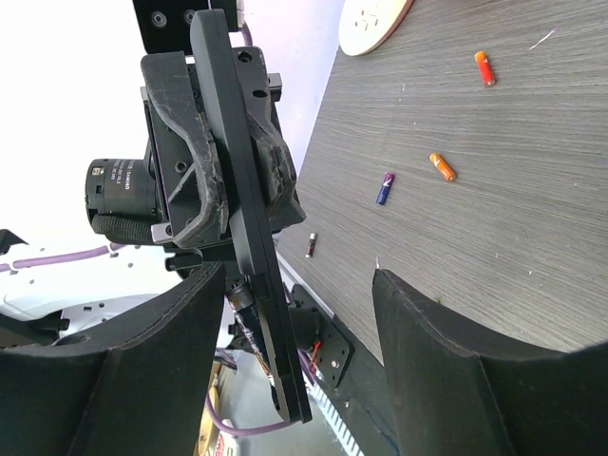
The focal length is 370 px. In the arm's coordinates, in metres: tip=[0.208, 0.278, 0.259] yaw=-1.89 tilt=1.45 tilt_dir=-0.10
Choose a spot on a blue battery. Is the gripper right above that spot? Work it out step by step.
Blue battery: at (389, 178)
Going straight down, the gripper lands at: (298, 272)
Error right in the picture ≈ -0.179 m (measured parallel to the ground, though from here the point appears right of the landing spot)
Error up in the picture ≈ 0.221 m
Picture right, in the arm's axes = (cos(yaw), sin(yaw)) = (cos(-1.89), sin(-1.89)) = (-0.314, -0.949)
Picture up, in the arm's axes = (-sin(yaw), cos(yaw)) = (0.949, -0.314)
Move = error right · picture right + error up · picture up = -0.179 · (-0.314, -0.949) + 0.221 · (0.949, -0.314) = (0.266, 0.100) m
Target = tip + move = (0.208, 0.278) + (0.266, 0.100) = (0.474, 0.378) m
Distance to move = √(0.266² + 0.100²) = 0.284 m
Lined up (within 0.02 m)? 0.284 ≥ 0.02, so no
